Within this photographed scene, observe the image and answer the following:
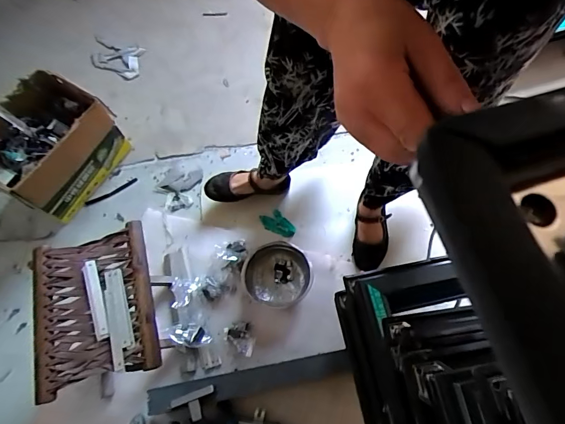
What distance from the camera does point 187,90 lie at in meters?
1.381

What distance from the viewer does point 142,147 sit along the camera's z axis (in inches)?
50.10

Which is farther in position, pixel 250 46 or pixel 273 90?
pixel 250 46

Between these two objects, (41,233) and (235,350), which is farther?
(41,233)

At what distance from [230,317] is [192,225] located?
0.300m

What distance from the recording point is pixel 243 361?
39.83 inches

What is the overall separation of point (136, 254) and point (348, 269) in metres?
0.566

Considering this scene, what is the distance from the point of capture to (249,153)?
4.176ft

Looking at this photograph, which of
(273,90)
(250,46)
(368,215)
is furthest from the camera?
(250,46)

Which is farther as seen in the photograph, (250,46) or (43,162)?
(250,46)

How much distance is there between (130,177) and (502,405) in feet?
3.879

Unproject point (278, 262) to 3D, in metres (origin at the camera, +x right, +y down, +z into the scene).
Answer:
(-0.008, 0.142, 1.098)

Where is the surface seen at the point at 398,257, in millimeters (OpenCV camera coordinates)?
(333, 131, 1101)

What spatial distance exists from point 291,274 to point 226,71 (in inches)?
30.55

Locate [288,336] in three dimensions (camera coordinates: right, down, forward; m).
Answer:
(0.016, 0.323, 1.014)

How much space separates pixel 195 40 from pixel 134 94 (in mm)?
309

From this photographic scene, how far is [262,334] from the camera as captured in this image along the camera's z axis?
3.417ft

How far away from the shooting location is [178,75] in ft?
4.585

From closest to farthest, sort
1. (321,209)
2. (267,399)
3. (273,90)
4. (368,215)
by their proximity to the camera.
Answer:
1. (273,90)
2. (267,399)
3. (368,215)
4. (321,209)

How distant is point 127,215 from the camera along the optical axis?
115.6cm

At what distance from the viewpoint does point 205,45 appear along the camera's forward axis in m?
1.432

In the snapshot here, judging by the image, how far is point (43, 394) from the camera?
29.43 inches

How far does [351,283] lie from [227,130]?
0.715 metres
